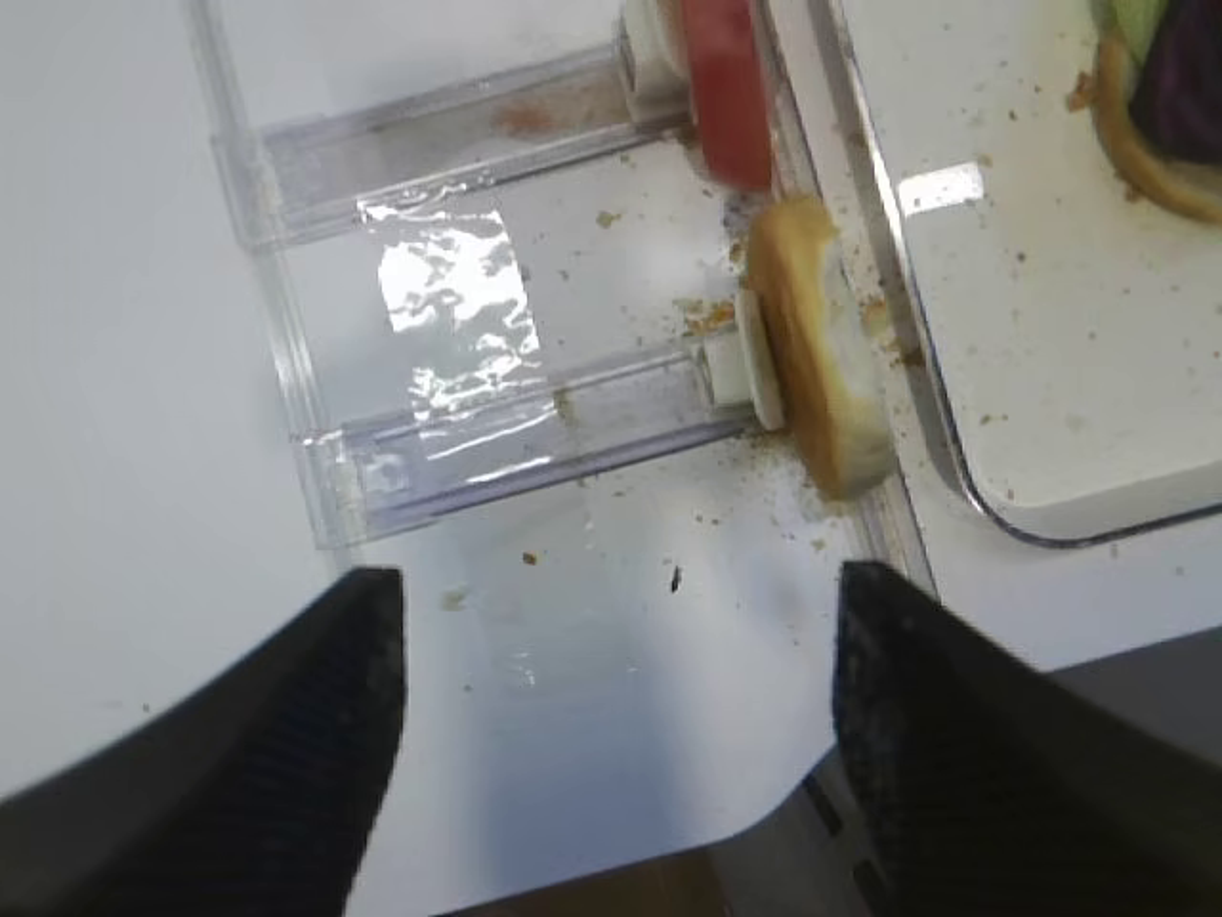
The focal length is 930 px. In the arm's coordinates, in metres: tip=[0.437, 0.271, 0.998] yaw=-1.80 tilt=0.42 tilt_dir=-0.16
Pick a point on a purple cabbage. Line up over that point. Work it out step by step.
Purple cabbage: at (1177, 104)
Spot straight below the gripper: (629, 527)
Gap right in the image: about 0.155 m
Gap up in the image: about 0.121 m
Image right, in the arm's axes = (cos(yaw), sin(yaw)) = (cos(-1.80), sin(-1.80)) = (-0.227, -0.974)
Image up, in the arm's axes = (-sin(yaw), cos(yaw)) = (0.974, -0.227)
Move = gap right * image right + gap up * image up = 0.155 * (-0.227, -0.974) + 0.121 * (0.974, -0.227) = (0.083, -0.178) m
Target = tip + move = (0.437, 0.271) + (0.083, -0.178) = (0.520, 0.093) m
Distance to move = sqrt(0.083^2 + (-0.178)^2) = 0.196 m
Lined up to begin with (within 0.02 m)? 0.196 >= 0.02, so no
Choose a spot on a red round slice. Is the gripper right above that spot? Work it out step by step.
Red round slice: at (722, 62)
Spot straight below the gripper: (629, 527)
Gap right in the image: about 0.027 m
Gap up in the image: about 0.127 m
Image right, in the arm's axes = (cos(yaw), sin(yaw)) = (cos(-1.80), sin(-1.80)) = (-0.227, -0.974)
Image up, in the arm's axes = (-sin(yaw), cos(yaw)) = (0.974, -0.227)
Move = gap right * image right + gap up * image up = 0.027 * (-0.227, -0.974) + 0.127 * (0.974, -0.227) = (0.118, -0.055) m
Target = tip + move = (0.437, 0.271) + (0.118, -0.055) = (0.555, 0.216) m
Distance to move = sqrt(0.118^2 + (-0.055)^2) = 0.130 m
Lined up (within 0.02 m)? 0.130 >= 0.02, so no
